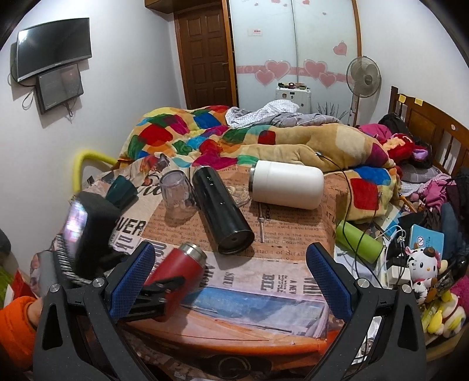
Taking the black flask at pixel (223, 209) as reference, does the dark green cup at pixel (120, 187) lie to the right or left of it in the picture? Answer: Left.
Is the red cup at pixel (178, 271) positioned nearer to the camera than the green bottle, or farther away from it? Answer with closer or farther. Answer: Closer.
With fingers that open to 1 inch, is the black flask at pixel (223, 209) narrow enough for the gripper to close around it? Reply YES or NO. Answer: NO.
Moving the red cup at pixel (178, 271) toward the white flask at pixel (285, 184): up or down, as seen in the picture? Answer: Up.
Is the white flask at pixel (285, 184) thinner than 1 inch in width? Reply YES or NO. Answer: NO.
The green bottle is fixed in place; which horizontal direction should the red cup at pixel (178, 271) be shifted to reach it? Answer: Right.
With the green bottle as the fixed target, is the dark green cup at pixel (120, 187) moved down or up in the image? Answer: Down.
